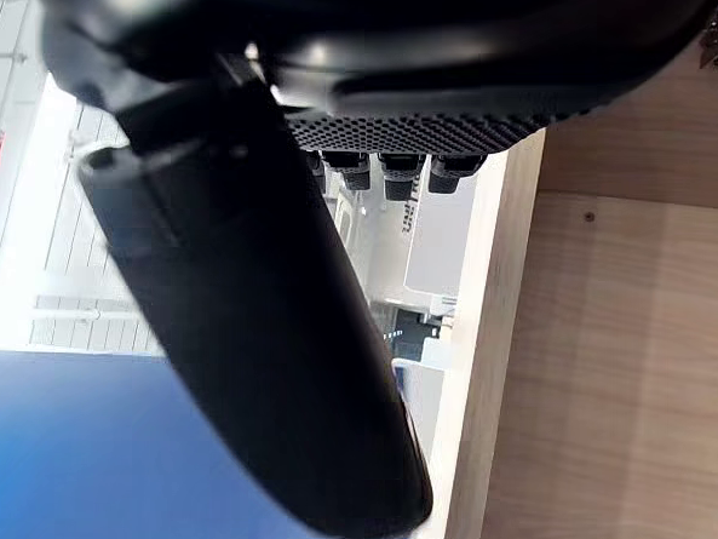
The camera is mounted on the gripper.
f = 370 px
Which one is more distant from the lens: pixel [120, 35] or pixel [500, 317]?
pixel [500, 317]
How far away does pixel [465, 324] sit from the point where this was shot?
0.170 m
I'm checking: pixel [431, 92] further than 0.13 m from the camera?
no
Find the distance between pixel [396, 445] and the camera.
0.067 m
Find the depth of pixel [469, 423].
0.162 m
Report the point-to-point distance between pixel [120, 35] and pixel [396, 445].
0.074 m
